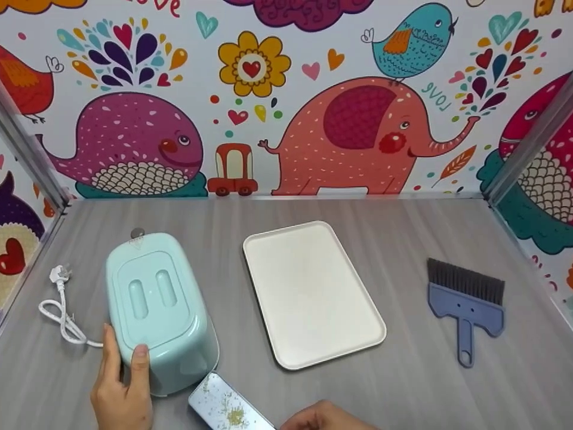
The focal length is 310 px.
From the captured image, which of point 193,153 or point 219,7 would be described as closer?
point 219,7

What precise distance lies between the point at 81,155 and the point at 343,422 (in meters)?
0.78

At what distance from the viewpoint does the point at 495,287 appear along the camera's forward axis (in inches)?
27.39

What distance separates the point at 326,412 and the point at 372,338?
18.2cm

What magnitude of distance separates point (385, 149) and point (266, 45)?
0.38 meters

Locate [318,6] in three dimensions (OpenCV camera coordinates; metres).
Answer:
(0.056, -0.367, 0.547)

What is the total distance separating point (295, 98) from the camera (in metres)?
0.67

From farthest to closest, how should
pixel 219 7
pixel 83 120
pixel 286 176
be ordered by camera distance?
pixel 286 176, pixel 83 120, pixel 219 7

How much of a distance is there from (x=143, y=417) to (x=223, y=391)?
0.476 ft

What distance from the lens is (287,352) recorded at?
561 millimetres

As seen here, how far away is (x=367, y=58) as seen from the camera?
62.2cm

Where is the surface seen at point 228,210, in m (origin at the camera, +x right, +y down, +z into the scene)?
(-0.153, -0.012, 0.801)

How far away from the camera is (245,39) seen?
0.58m

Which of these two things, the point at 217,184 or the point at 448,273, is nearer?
the point at 448,273

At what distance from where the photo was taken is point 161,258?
19.69 inches

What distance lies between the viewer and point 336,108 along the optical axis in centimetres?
69.7

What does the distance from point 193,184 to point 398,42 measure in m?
0.57

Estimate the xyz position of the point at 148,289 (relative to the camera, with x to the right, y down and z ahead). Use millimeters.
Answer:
(-210, 112, 463)

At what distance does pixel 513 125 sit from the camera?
2.531 ft

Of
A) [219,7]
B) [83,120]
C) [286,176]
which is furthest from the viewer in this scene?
[286,176]

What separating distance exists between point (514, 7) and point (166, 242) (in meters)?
0.74

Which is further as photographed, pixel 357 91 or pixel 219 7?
pixel 357 91

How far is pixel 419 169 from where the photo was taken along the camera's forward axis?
2.803 feet
